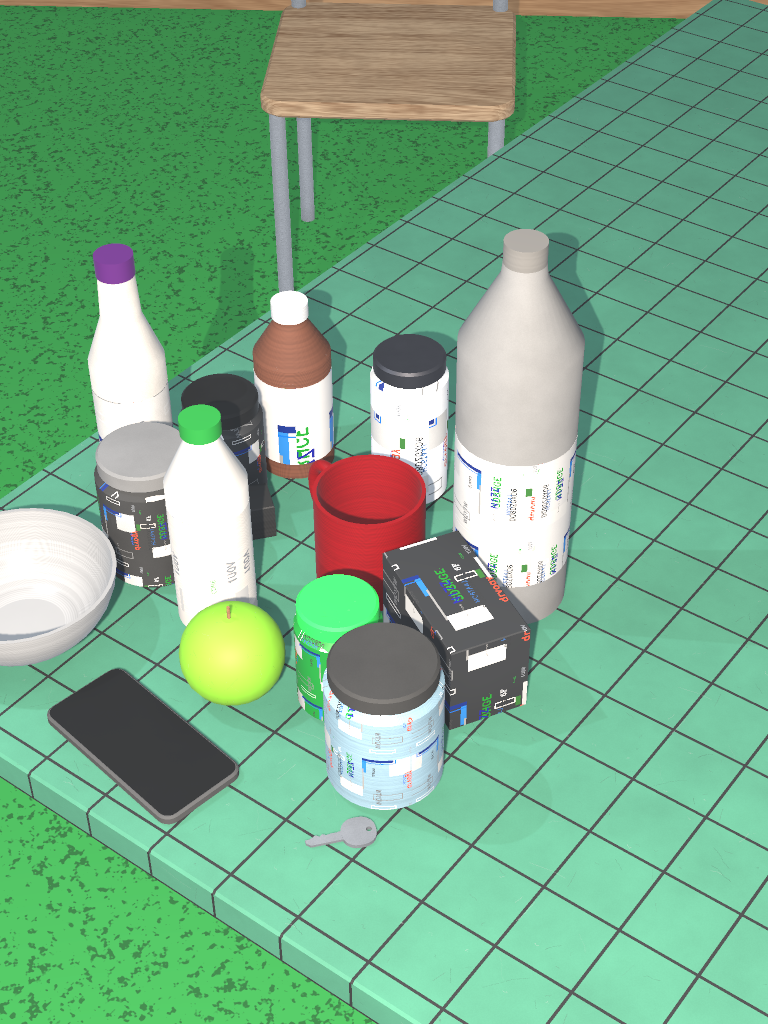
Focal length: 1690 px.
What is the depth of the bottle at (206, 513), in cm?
122.2
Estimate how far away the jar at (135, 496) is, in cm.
131.0
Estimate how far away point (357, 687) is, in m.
1.08
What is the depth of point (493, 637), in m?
1.16
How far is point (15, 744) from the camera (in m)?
1.19
